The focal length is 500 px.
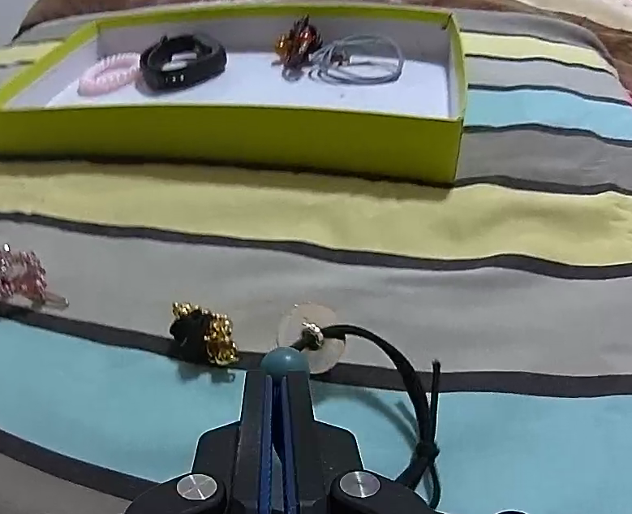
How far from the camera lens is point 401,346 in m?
0.160

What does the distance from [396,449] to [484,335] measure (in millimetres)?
51

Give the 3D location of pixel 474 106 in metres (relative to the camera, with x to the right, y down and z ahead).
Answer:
(0.092, -0.085, 0.268)

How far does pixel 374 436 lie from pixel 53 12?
93.6 centimetres

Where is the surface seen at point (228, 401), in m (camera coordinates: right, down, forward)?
(-0.027, 0.045, 0.149)

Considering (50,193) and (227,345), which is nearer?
(227,345)

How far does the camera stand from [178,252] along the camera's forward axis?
19.6cm

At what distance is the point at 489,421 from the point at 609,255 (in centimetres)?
9.4

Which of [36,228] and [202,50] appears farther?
[202,50]

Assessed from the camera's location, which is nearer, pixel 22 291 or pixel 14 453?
pixel 14 453

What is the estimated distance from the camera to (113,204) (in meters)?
0.220

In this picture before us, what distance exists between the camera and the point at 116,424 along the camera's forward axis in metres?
0.143

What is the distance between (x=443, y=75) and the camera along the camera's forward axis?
29.9 centimetres

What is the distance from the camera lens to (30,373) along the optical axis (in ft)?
0.512

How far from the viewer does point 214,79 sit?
1.007ft

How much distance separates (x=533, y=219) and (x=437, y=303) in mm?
64

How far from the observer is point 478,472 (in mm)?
128
